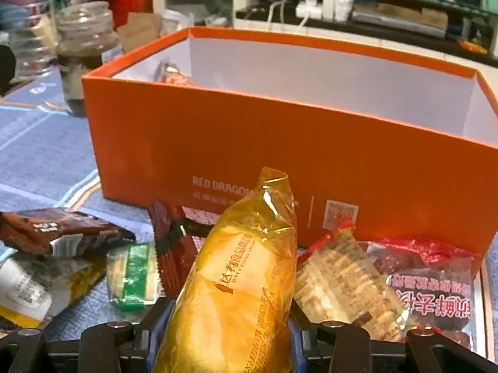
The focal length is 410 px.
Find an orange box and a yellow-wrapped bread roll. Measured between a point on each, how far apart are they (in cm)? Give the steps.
Orange box: pixel (395, 143), depth ≈ 20.5 cm
Yellow-wrapped bread roll: pixel (224, 353), depth ≈ 10.3 cm
Gap in the image plane ≈ 11.6 cm
Depth gap = 20.5 − 10.3 = 10.2 cm
Distance = √(gap in the image plane² + depth gap²) = √(11.6² + 10.2²) = 15.4 cm
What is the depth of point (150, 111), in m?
0.25
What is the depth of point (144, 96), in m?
0.25
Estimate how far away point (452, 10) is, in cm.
124.3
